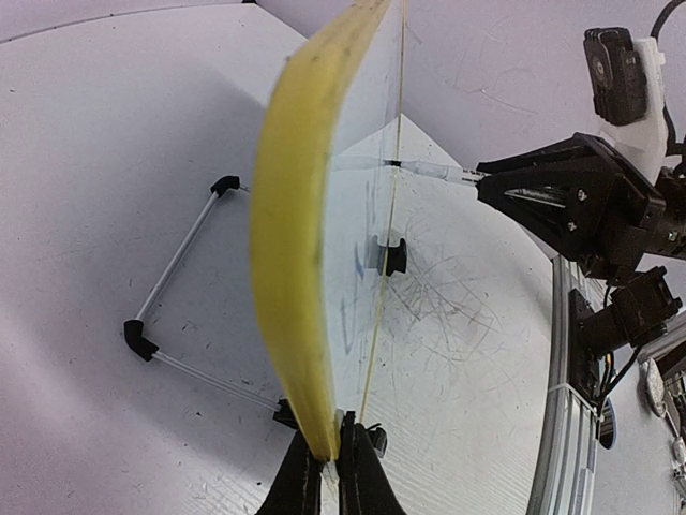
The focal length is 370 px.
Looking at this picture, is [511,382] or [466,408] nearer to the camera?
[466,408]

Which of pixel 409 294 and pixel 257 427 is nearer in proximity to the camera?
pixel 257 427

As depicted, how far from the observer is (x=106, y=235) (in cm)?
21.0

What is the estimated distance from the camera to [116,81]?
0.286 meters

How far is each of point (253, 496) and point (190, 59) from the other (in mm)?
424

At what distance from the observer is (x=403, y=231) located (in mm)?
372

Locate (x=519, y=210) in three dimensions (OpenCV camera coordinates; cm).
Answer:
(11.3, -2.4, 20.3)

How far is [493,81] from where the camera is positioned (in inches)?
19.31

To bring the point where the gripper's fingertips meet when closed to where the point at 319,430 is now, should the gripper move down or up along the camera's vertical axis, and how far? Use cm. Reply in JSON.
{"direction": "up", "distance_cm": 1.9}

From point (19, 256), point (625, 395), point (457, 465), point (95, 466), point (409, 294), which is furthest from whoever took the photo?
point (625, 395)

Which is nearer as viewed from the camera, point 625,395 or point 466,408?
point 466,408

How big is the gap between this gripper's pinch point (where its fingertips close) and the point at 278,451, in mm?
123

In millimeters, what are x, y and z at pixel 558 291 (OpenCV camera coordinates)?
(354, 63, 497)

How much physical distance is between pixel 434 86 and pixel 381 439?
52.9 cm

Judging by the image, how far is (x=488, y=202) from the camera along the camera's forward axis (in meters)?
0.210

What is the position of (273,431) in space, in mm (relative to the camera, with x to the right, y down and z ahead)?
(-36, 108, 198)

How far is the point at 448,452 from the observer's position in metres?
0.247

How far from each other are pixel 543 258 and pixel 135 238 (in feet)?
1.908

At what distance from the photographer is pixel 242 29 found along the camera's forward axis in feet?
1.535

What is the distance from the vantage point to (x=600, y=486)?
30.1cm

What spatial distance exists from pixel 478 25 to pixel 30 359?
0.642 m

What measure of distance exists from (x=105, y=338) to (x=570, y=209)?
283 mm

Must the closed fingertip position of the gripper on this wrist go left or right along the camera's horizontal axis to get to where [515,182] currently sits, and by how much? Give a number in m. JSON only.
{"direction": "right", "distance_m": 0.107}

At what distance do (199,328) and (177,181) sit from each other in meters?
0.120

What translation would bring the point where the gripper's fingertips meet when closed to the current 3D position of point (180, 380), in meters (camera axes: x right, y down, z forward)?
(-0.088, 0.022, 0.094)

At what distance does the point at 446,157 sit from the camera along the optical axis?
545 mm

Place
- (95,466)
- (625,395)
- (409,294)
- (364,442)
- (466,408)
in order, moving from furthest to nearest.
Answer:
(625,395) > (409,294) > (466,408) > (95,466) > (364,442)
